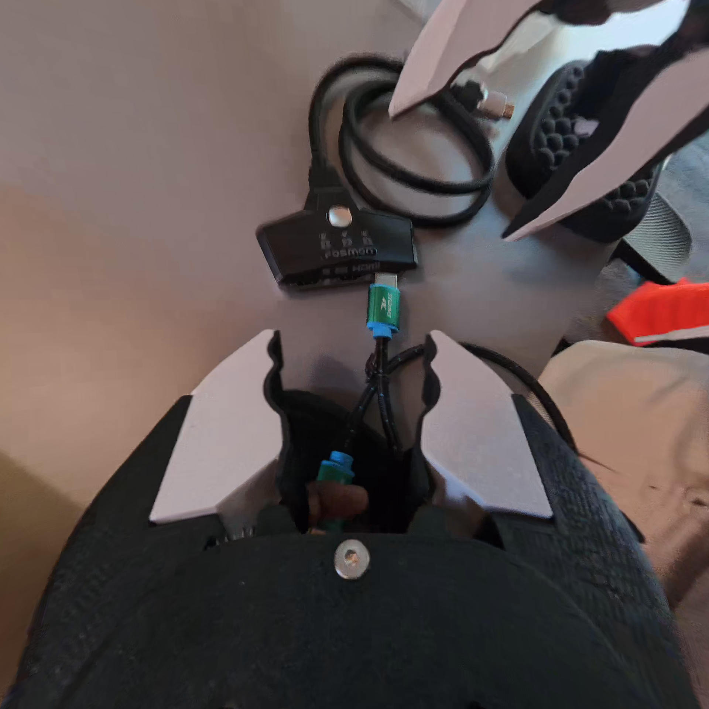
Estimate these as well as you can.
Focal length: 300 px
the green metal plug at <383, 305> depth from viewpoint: 17.4 cm.
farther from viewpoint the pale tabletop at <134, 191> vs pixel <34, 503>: The pale tabletop at <134, 191>.
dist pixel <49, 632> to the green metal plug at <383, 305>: 16.0 cm.
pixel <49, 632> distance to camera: 4.5 cm.
